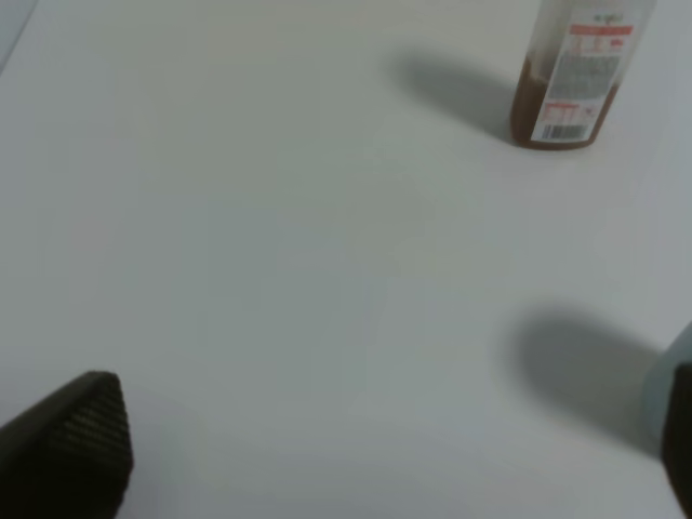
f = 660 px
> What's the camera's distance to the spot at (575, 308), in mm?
375 mm
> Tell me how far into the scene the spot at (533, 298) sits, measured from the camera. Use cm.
37.9 cm
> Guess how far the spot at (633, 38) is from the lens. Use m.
0.389 m
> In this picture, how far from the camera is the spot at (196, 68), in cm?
52.3 cm
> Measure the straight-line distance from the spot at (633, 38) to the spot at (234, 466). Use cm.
32.6 cm
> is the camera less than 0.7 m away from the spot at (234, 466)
yes
